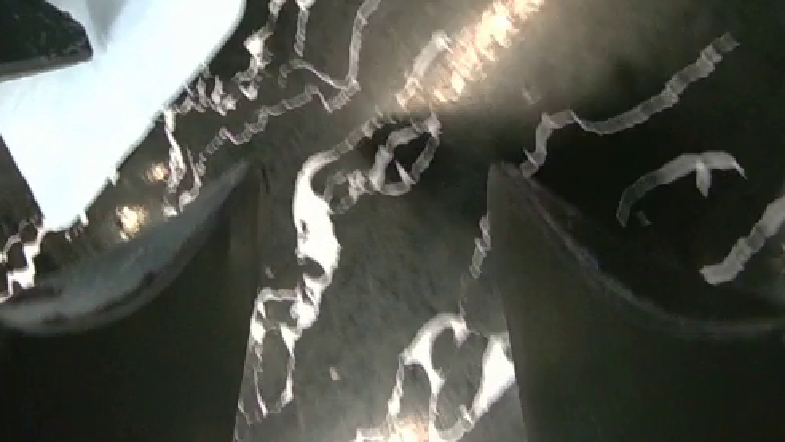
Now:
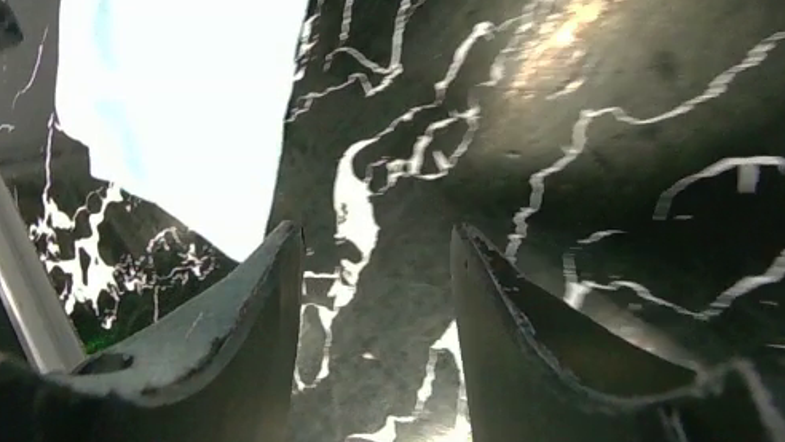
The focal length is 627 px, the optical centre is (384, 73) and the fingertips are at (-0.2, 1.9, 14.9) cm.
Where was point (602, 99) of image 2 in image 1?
[561, 105]
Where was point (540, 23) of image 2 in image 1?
[498, 35]
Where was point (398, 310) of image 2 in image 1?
[364, 327]
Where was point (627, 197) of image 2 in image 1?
[589, 204]
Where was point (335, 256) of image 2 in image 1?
[297, 276]
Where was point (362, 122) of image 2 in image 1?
[321, 138]
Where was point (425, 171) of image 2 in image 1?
[388, 187]
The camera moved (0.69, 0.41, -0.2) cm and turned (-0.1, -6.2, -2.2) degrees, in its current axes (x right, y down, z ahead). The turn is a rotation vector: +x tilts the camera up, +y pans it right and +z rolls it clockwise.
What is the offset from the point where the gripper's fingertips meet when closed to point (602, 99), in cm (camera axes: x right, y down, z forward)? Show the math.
Same point in image 1: (561, 105)
Lens distortion: small
With the camera's turn undone = (561, 105) rotated by (0.1, 6.2, 2.2) degrees = (635, 113)
Disparity in x = 635 − 602 = 33 px
Pixels from centre = 635 − 384 = 251 px
Depth = (focal length × move right − pixels from centre × move ahead) / disparity = (627 × 0.69 − 251 × (-0.2)) / 33 = (432.63 − (-50.2)) / 33 = 482.83 / 33 = 14.6 cm
Right of the camera = (x − centre x) × depth / focal length = (602 − 384) × 14.6 / 627 = 5.1 cm
Down from the camera = (y − centre y) × depth / focal length = (99 − 73) × 14.6 / 627 = 0.6 cm
Offset = (right, down, depth) − fingertips = (5.1, 0.6, 14.6) − (-0.2, 1.9, 14.9) = (5.3, -1.3, -0.3) cm
Between the fingers? no
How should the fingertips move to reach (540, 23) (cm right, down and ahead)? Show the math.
Same point in image 1: (498, 35)
Lens distortion: small
With the camera's turn undone = (498, 35) rotated by (0.1, 6.2, 2.2) degrees = (571, 39)
Disparity in x = 571 − 540 = 31 px
Pixels from centre = 571 − 384 = 187 px
Depth = (focal length × move right − pixels from centre × move ahead) / disparity = (627 × 0.69 − 187 × (-0.2)) / 31 = (432.63 − (-37.4)) / 31 = 470.03 / 31 = 15.2 cm
Right of the camera = (x − centre x) × depth / focal length = (540 − 384) × 15.2 / 627 = 3.8 cm
Down from the camera = (y − centre y) × depth / focal length = (23 − 73) × 15.2 / 627 = -1.2 cm
Offset = (right, down, depth) − fingertips = (3.8, -1.2, 15.2) − (-0.2, 1.9, 14.9) = (4.0, -3.1, 0.3) cm
Between the fingers? no
